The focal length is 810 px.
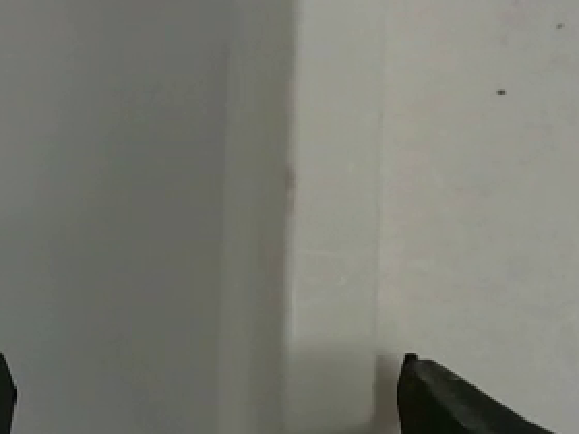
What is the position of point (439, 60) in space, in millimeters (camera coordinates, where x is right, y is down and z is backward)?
(29, -30, -162)

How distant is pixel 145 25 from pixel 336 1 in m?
0.286

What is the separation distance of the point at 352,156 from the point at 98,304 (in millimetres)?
282

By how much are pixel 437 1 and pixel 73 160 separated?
26.3cm

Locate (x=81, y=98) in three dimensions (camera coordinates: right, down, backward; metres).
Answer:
(-0.101, -0.057, -0.391)

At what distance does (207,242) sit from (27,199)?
0.089 m

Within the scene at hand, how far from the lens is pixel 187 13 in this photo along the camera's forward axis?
40.0cm

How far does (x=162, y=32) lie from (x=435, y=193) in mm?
268

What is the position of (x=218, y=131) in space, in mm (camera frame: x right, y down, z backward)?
(-35, -41, -396)

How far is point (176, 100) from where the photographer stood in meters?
0.396

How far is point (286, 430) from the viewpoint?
12.1cm

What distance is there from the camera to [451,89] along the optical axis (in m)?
0.162

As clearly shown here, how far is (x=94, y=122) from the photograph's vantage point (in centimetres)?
39.1

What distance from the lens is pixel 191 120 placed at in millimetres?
396

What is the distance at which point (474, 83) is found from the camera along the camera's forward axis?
163 mm

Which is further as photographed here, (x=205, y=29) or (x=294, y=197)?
(x=205, y=29)

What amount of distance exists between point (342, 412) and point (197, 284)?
0.273 metres

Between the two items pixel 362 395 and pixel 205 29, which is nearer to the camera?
pixel 362 395

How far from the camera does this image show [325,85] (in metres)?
0.127

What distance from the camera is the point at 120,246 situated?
388 millimetres

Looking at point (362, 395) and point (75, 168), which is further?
point (75, 168)
